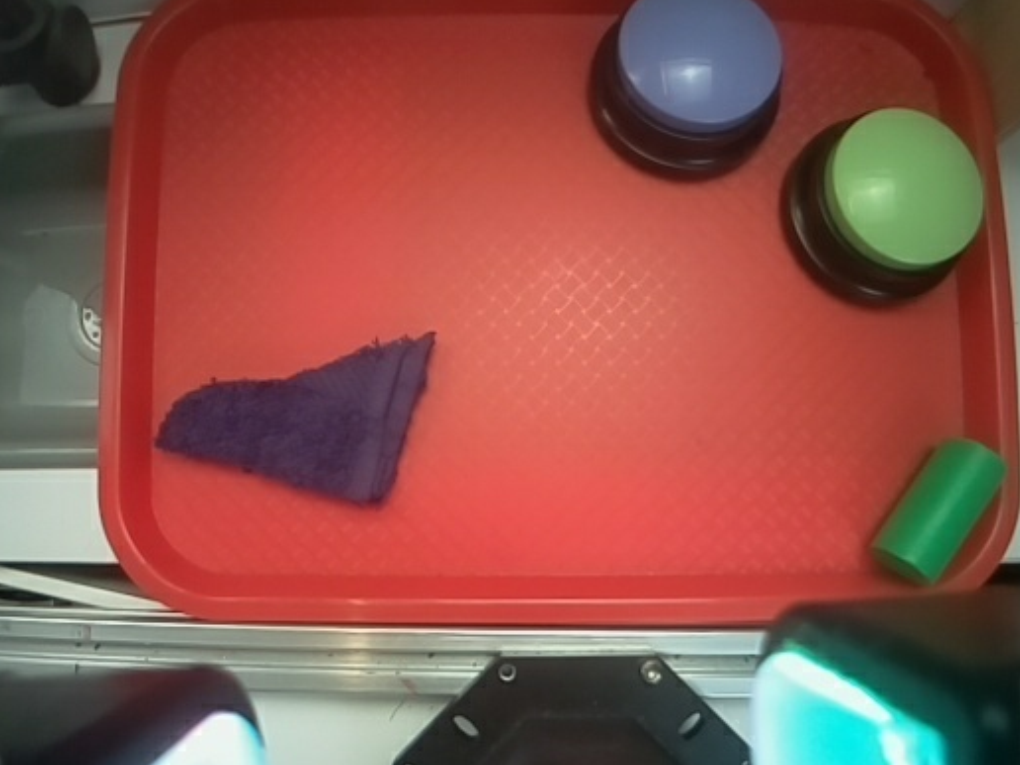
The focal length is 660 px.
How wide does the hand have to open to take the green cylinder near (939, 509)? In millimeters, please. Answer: 34 mm
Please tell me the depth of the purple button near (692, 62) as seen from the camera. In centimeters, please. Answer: 26.9 cm
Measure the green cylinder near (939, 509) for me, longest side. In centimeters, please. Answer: 6.8 cm
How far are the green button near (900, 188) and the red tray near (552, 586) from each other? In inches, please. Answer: 9.1 in
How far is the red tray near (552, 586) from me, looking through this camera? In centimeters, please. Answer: 28.7 cm
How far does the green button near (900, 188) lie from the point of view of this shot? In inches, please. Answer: 10.7 in
